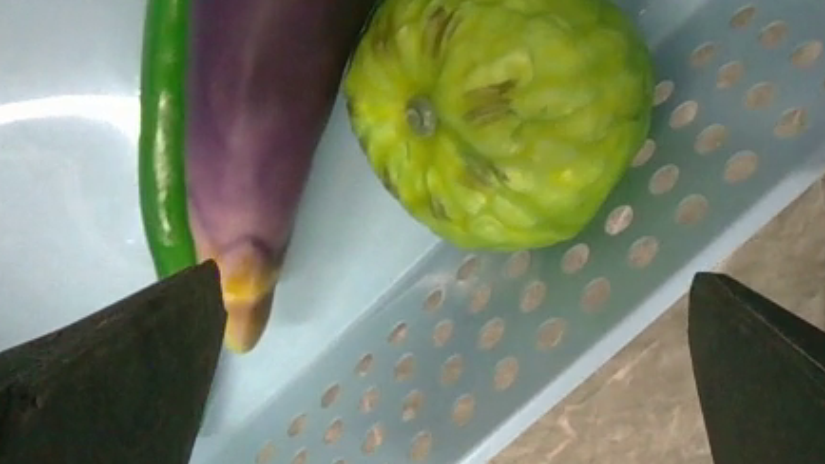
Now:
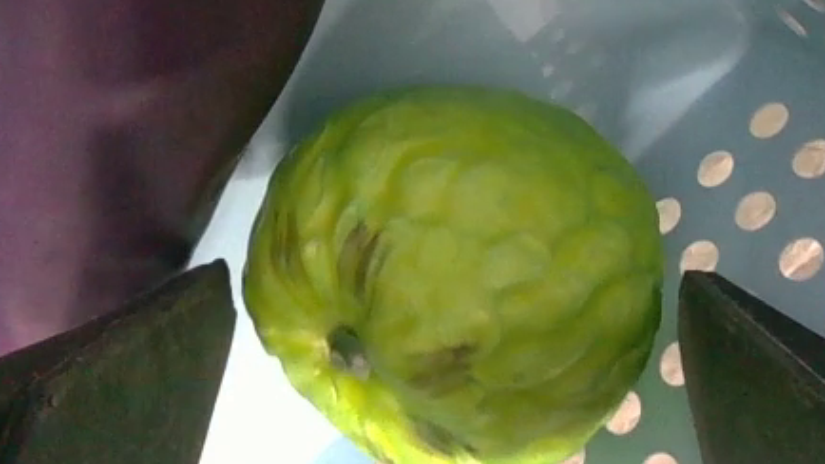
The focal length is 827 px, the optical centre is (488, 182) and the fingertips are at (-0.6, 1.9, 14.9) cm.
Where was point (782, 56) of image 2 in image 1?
out of view
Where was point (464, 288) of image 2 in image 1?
[510, 43]
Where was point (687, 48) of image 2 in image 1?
out of view
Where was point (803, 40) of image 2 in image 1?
out of view
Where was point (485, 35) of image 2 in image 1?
out of view
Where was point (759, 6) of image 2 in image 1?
out of view
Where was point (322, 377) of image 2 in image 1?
[398, 138]
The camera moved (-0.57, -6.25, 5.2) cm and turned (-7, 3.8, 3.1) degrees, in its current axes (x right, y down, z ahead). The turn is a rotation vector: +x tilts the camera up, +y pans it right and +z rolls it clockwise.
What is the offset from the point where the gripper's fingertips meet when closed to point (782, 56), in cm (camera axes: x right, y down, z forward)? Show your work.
In image 1: out of view, so can't triangulate
Depth ~ 16.8 cm
Right of the camera = (x - centre x) * depth / focal length = (782 - 488) * 16.8 / 827 = 6.0 cm
Down from the camera = (y - centre y) * depth / focal length = (56 - 182) * 16.8 / 827 = -2.6 cm
From the fingertips = (right, down, depth) - fingertips = (6.0, -2.6, 16.8) - (-0.6, 1.9, 14.9) = (6.6, -4.5, 1.9) cm
Would closing now pinch that exact spot? no
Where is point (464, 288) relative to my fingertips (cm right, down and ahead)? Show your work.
In image 1: (510, 43)
Lens distortion: small
Corrected for the turn = (510, 43) rotated by (7, -3.8, -3.1) degrees = (444, -63)
Parallax in y = -63 - 288 = -351 px
Pixels from centre = -63 - 182 = -245 px
Depth = (focal length * move down - pixels from centre * move ahead) / parallax = (827 * (-6.25) - (-245) * 5.2) / (-351) = (-5168.75 - (-1274)) / (-351) = -3894.75 / (-351) = 11.1 cm
Right of the camera = (x - centre x) * depth / focal length = (464 - 488) * 11.1 / 827 = -0.3 cm
Down from the camera = (y - centre y) * depth / focal length = (288 - 182) * 11.1 / 827 = 1.4 cm
From the fingertips = (right, down, depth) - fingertips = (-0.3, 1.4, 11.1) - (-0.6, 1.9, 14.9) = (0.3, -0.5, -3.8) cm
Would closing now pinch that exact spot? no
